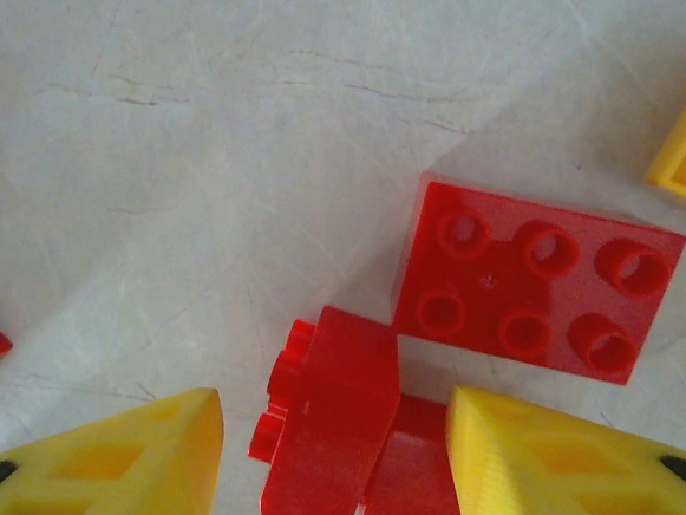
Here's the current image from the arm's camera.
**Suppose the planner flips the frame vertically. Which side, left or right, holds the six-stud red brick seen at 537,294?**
right

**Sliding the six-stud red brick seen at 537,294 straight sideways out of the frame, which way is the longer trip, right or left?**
left

